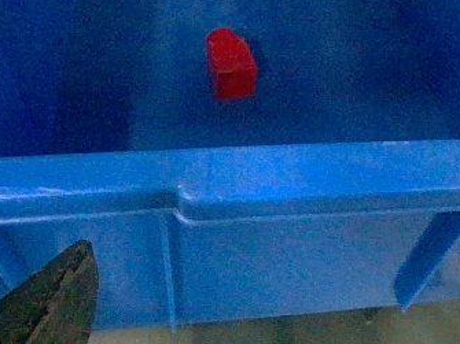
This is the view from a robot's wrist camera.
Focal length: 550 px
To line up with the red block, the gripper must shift left.
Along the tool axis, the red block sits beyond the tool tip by 328 mm.
